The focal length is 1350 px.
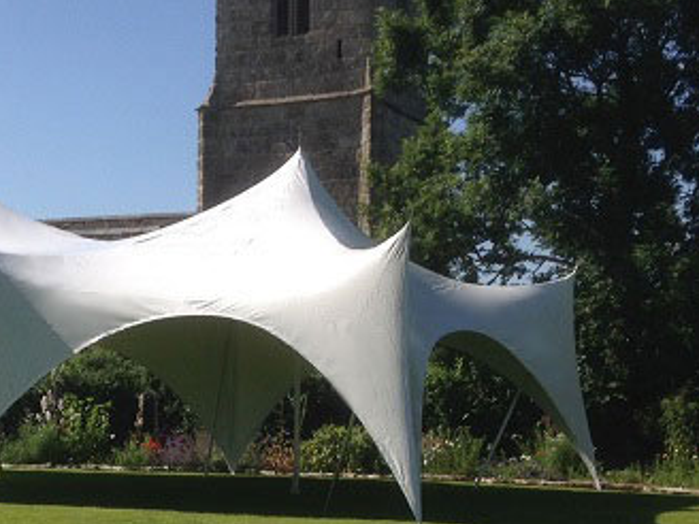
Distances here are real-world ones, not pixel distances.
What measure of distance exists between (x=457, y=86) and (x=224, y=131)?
22.8 meters

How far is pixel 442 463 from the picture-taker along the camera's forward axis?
55.3 ft

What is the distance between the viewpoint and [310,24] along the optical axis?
130 feet

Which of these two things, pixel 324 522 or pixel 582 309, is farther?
pixel 582 309

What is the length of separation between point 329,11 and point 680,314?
24738 mm

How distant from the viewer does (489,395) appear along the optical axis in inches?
695

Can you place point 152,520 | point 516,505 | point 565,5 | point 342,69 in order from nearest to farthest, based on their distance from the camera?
point 152,520 → point 516,505 → point 565,5 → point 342,69

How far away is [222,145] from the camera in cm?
3986

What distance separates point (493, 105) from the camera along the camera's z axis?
17.1 meters

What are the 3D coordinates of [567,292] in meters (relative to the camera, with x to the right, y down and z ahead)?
(2.12, 0.31, 13.81)

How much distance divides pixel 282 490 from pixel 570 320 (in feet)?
10.9

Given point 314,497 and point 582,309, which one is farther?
point 582,309

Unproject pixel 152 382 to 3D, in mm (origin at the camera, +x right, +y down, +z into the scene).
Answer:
(-2806, 1724, 19169)

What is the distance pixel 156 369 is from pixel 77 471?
5.27ft

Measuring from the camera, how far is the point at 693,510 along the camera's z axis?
12483 millimetres

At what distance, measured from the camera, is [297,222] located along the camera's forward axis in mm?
12711

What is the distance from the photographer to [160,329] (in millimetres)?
15259

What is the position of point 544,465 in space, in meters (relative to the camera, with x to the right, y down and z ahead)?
(2.24, 2.38, 16.29)

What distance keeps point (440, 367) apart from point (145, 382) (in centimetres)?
425

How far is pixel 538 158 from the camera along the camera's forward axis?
17049mm

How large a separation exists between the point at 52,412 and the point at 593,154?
799cm

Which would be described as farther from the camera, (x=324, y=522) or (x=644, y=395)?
(x=644, y=395)

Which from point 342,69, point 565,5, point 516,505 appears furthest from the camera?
point 342,69
